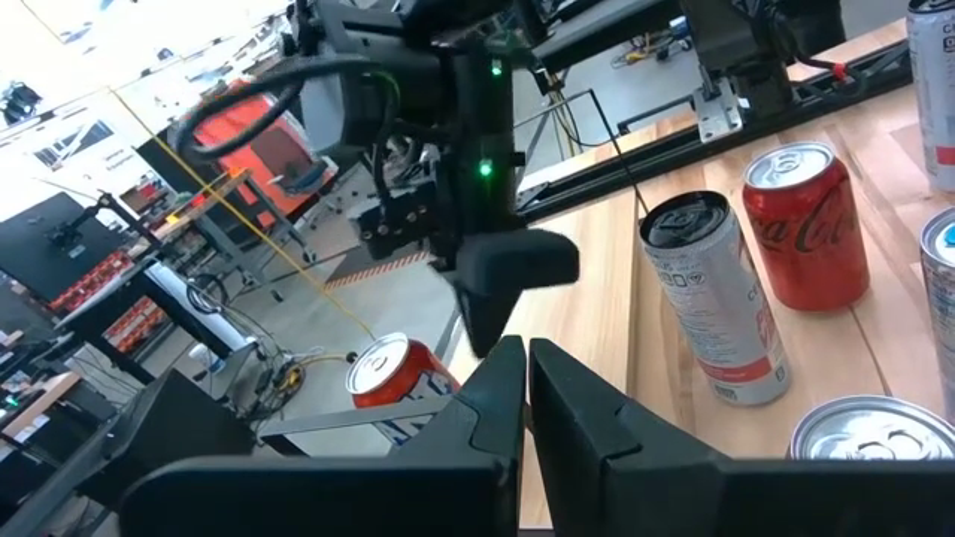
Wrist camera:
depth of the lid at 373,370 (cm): 34
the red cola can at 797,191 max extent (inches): 5
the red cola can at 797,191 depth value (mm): 319
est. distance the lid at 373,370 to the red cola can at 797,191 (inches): 12
